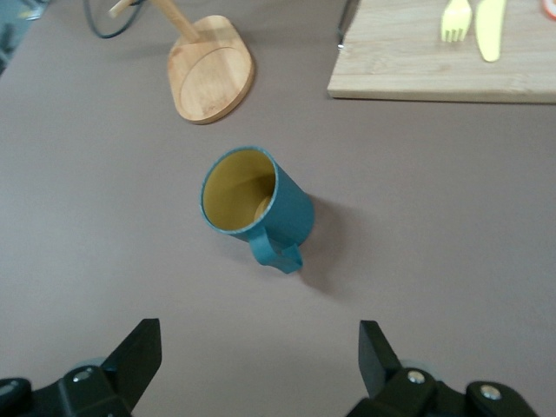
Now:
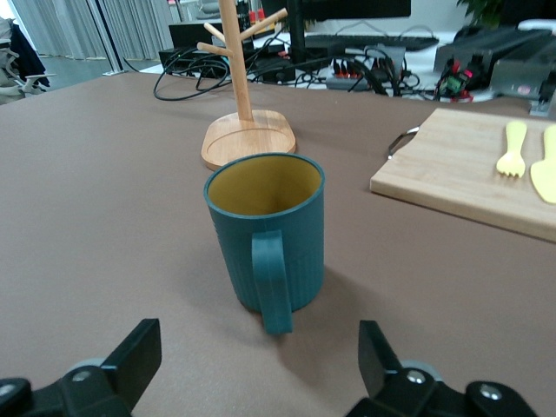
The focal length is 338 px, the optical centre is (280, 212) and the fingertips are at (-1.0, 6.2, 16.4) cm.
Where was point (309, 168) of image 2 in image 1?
[266, 158]
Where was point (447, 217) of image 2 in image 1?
[403, 104]
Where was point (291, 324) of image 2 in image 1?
[300, 256]
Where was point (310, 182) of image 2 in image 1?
[272, 165]
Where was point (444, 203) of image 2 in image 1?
[396, 95]
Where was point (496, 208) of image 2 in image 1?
[441, 88]
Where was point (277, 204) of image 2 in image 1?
[259, 182]
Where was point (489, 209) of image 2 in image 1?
[435, 90]
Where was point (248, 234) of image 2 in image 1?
[246, 238]
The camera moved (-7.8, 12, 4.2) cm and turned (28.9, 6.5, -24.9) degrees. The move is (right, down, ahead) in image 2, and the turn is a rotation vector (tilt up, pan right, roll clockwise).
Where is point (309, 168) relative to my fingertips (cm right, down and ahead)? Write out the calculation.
Match in image 1: (266, 158)
Lens distortion: small
With the camera's turn undone = (266, 158) rotated by (-28.9, -6.5, 24.9) degrees = (213, 319)
Disparity in y = 319 - 168 = 151 px
Pixels from centre = 319 - 212 = 107 px
Depth = (focal length * move down - pixels from centre * move ahead) / disparity = (338 * 12 - 107 * 4.2) / 151 = (4056 - 449.4) / 151 = 3606.6 / 151 = 23.9 cm
Right of the camera = (x - centre x) * depth / focal length = (309 - 280) * 23.9 / 338 = 2.1 cm
Down from the camera = (y - centre y) * depth / focal length = (168 - 212) * 23.9 / 338 = -3.1 cm
From the fingertips = (right, down, depth) - fingertips = (2.1, -3.1, 23.9) - (-1.0, 6.2, 16.4) = (3.1, -9.3, 7.5) cm
Between the fingers? no
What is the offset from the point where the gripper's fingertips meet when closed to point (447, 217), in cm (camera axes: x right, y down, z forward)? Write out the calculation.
Match in image 1: (403, 104)
Lens distortion: small
With the camera's turn undone = (403, 104) rotated by (-28.9, -6.5, 24.9) degrees = (358, 327)
Disparity in y = 327 - 217 = 110 px
Pixels from centre = 327 - 212 = 115 px
Depth = (focal length * move down - pixels from centre * move ahead) / disparity = (338 * 12 - 115 * 4.2) / 110 = (4056 - 483) / 110 = 3573 / 110 = 32.5 cm
Right of the camera = (x - centre x) * depth / focal length = (447 - 280) * 32.5 / 338 = 16.1 cm
Down from the camera = (y - centre y) * depth / focal length = (217 - 212) * 32.5 / 338 = 0.5 cm
From the fingertips = (right, down, depth) - fingertips = (16.1, 0.5, 32.5) - (-1.0, 6.2, 16.4) = (17.1, -5.7, 16.1) cm
Between the fingers? no
